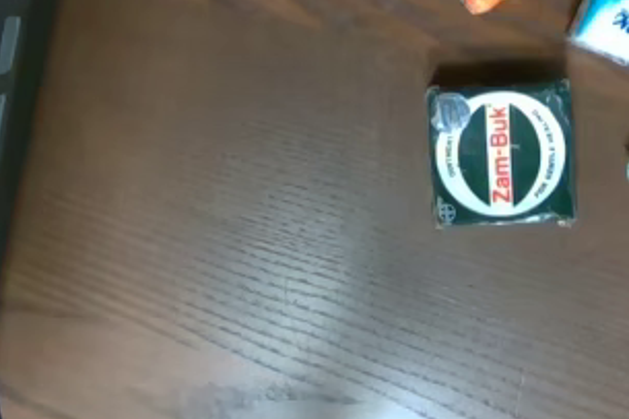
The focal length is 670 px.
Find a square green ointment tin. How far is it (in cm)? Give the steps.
Location: (502, 129)
Opposite edges: (432, 159), (572, 152)
Size in the image = √((572 - 432)² + (159 - 152)²) = 140 px
Physical size ≈ 6.0 cm
Distance from the camera = focal length · physical size / size in the image = 670 · 6.0 / 140 = 28.7 cm
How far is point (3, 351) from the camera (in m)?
0.382
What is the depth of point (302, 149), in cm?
33.6
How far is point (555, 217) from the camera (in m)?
0.295
